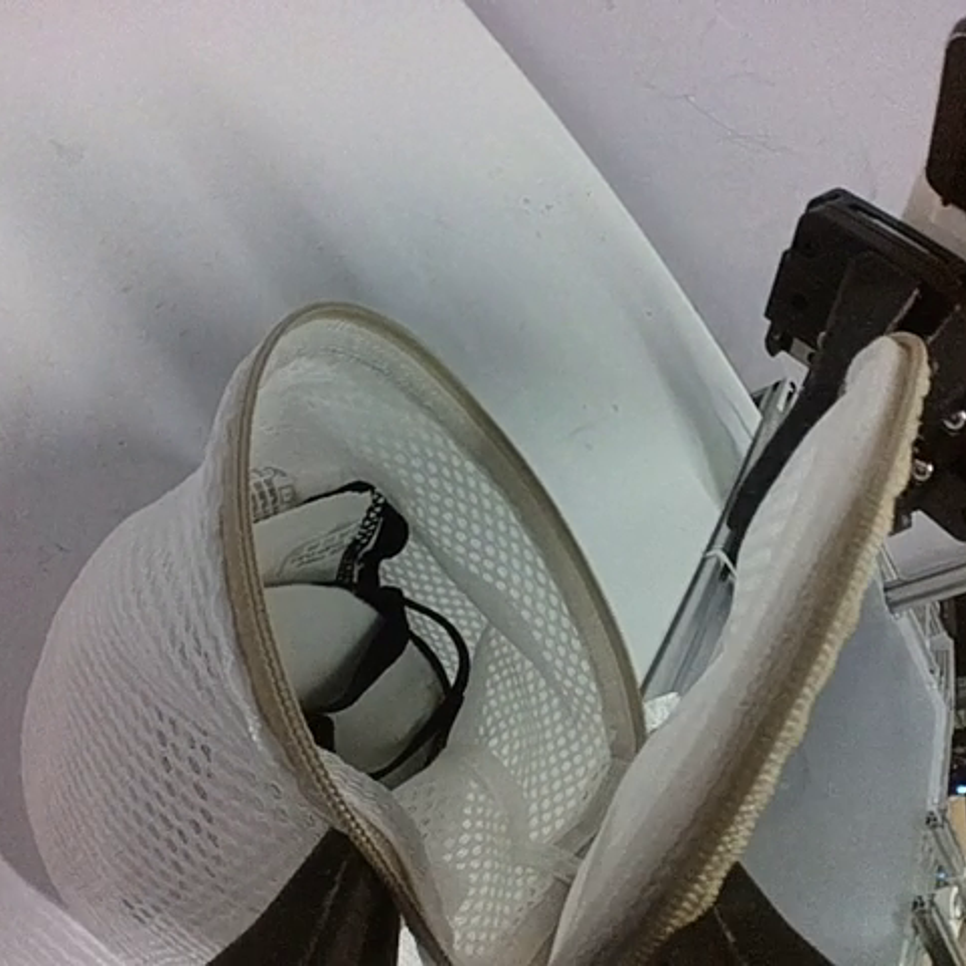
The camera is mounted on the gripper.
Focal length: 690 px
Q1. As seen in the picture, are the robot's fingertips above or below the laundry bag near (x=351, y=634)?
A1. Below

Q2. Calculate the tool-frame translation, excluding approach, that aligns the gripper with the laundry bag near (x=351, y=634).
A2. 6 centimeters to the left; 5 centimeters down

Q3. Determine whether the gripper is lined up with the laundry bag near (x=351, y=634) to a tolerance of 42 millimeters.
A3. No

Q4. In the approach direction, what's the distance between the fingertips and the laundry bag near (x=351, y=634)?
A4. ~11 centimeters

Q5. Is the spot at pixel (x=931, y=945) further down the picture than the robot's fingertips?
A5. Yes

